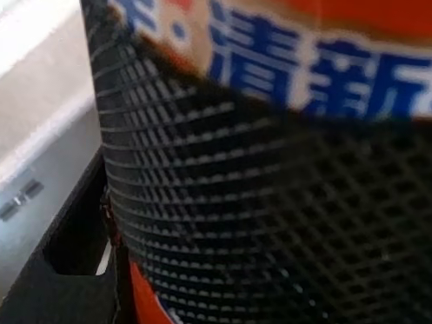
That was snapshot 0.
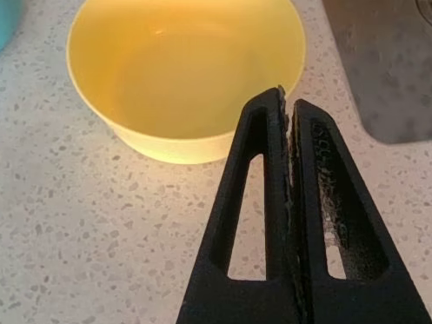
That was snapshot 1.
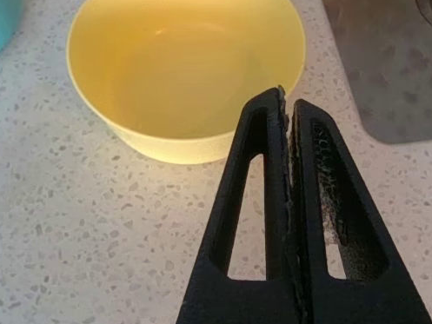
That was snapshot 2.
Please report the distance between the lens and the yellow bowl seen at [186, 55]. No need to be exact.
33 cm
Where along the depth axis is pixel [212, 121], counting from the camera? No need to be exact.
32 cm
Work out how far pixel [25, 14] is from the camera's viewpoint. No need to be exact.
35 cm
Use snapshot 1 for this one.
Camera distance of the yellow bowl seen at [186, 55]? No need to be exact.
33 cm
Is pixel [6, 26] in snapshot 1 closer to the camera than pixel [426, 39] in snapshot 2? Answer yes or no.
yes
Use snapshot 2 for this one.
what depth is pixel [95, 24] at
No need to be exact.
31 cm
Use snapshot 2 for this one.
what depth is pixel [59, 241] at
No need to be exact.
28 cm
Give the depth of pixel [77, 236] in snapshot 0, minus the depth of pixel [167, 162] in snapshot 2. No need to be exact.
-20 cm
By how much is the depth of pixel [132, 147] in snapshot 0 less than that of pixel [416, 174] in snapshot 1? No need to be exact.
23 cm
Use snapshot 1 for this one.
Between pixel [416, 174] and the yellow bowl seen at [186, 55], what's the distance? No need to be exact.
15 cm
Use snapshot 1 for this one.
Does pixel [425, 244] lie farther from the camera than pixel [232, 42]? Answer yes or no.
no
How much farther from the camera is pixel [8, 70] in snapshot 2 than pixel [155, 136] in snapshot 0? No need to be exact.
27 cm
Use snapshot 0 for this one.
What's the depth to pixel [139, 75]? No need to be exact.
6 cm
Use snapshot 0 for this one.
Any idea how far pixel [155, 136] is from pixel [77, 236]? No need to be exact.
5 cm
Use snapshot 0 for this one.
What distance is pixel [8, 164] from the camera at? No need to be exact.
48 cm
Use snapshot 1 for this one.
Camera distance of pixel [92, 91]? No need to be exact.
29 cm
